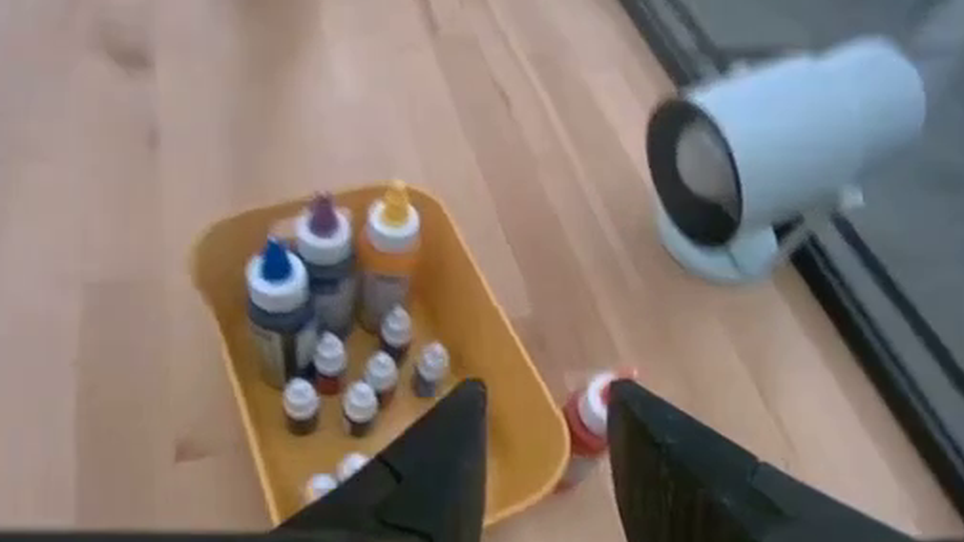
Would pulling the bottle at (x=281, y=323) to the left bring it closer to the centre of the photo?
no

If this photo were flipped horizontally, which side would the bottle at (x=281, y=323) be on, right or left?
right

